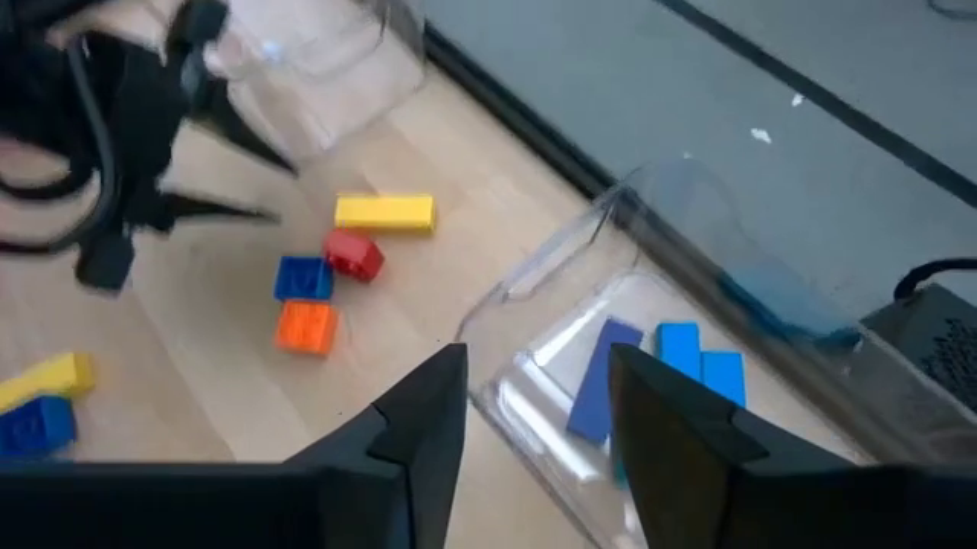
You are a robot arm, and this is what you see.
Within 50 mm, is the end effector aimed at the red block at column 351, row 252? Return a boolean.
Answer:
false
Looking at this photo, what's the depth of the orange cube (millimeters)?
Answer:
330 mm
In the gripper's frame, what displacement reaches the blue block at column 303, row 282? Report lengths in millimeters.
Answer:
141 mm left, 68 mm down, 221 mm forward
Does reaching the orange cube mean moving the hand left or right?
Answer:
left
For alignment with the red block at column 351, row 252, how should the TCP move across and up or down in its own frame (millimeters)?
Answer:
106 mm left, 47 mm down
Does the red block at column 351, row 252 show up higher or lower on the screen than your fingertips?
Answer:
higher
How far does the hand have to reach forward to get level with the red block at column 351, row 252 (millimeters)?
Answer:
225 mm
